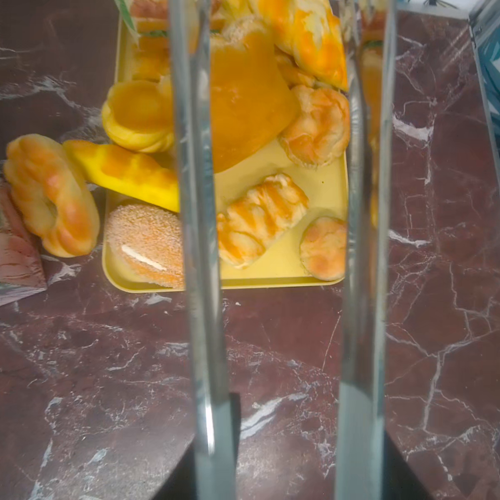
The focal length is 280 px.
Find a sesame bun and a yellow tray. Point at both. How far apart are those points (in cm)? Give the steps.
Sesame bun: at (142, 228), depth ≈ 25.7 cm
Yellow tray: at (278, 269), depth ≈ 32.4 cm
Offset across the image ≈ 12.8 cm
Depth offset = 32.4 - 25.7 = 6.7 cm
Straight-line distance = sqrt(offset across the image^2 + depth offset^2) = sqrt(12.8^2 + 6.7^2) = 14.4 cm
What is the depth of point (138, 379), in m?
0.284
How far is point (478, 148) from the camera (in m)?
0.411
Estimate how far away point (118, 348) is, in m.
0.285
